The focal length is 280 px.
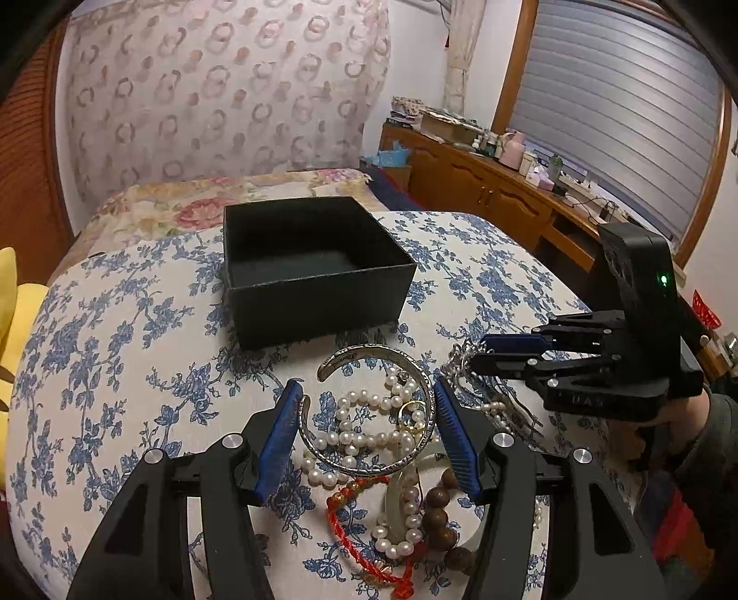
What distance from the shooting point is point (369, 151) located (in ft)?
6.745

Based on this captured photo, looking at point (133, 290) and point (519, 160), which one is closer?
point (133, 290)

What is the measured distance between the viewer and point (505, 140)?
1352 mm

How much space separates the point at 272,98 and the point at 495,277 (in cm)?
195.5

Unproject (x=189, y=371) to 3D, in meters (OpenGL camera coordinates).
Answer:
(-0.123, -0.039, -0.164)

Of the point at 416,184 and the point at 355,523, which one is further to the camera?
the point at 416,184

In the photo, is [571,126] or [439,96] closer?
[571,126]

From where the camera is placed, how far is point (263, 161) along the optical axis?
1.725 meters

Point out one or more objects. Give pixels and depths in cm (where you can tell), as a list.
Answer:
- floral bedspread (185, 203): 91.8 cm
- red cord bracelet (360, 531)
- silver cuff bangle (369, 416)
- wooden dresser (498, 185): 128.7 cm
- empty black box (318, 268)

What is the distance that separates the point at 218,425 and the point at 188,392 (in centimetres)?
3.3

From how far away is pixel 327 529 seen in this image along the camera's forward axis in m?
0.115

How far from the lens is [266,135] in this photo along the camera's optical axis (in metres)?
1.598

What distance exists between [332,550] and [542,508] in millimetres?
138

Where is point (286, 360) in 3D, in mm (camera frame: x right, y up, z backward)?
(-57, -32, -189)

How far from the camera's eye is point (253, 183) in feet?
3.643

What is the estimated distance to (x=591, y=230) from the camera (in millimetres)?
921

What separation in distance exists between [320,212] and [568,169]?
1819mm

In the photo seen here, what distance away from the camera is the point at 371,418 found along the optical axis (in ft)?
0.556
